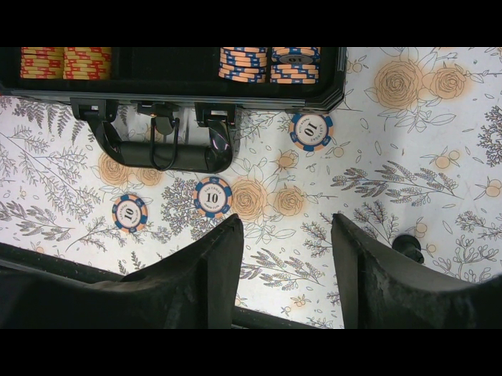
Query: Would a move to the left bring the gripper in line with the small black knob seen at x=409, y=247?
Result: No
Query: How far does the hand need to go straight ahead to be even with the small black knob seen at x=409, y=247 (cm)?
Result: 4.4 cm
